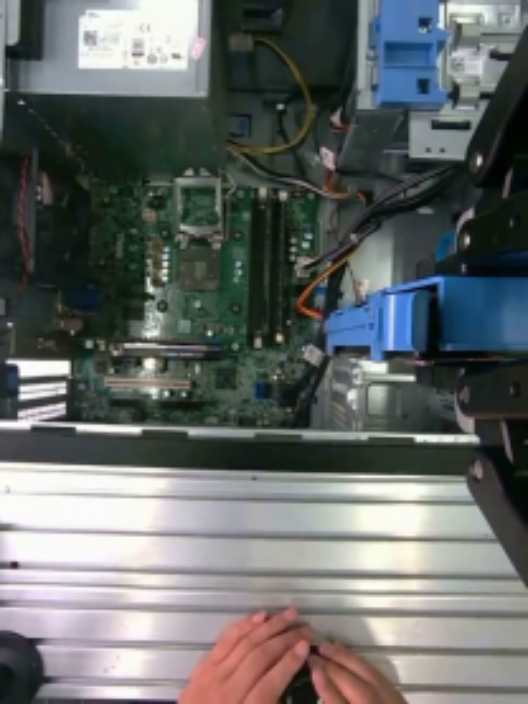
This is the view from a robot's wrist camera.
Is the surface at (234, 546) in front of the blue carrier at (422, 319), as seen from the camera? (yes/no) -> No.
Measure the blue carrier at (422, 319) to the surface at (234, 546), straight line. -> About 0.406 meters.
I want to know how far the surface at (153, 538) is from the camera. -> About 0.462 meters.
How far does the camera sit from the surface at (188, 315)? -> About 0.445 meters.
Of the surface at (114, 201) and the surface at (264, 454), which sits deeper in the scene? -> The surface at (114, 201).
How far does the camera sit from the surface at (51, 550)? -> About 0.462 meters.
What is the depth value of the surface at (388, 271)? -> About 0.464 meters.
